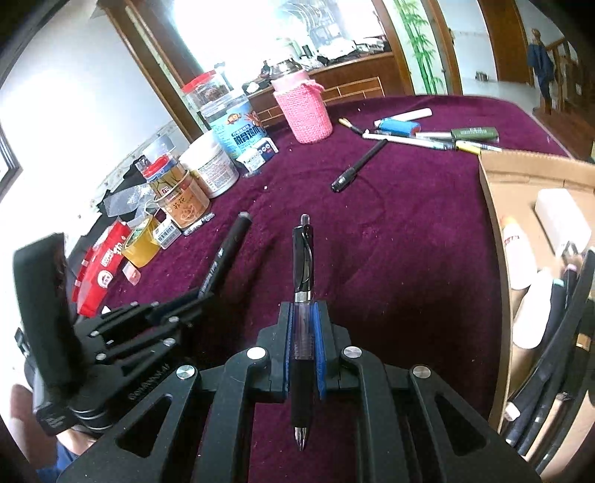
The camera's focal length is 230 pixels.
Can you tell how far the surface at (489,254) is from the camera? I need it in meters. 0.144 m
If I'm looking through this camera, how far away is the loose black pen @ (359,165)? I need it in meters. 0.288 m
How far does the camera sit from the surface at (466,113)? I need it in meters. 0.291 m
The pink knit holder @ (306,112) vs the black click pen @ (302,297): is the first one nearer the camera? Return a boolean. false
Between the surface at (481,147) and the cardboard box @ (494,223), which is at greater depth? the surface at (481,147)
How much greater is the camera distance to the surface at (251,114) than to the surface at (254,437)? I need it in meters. 0.277 m
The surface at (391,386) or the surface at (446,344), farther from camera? the surface at (446,344)
